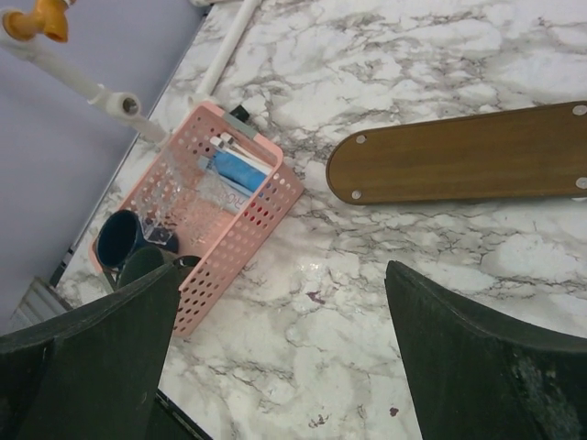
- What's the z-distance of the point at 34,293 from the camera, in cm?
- 71.9 cm
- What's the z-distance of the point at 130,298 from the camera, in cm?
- 10.4 cm
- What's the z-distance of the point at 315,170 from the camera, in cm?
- 50.3 cm
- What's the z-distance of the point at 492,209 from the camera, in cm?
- 37.9 cm
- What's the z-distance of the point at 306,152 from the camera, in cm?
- 52.2 cm
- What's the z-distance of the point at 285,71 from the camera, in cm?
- 60.6 cm
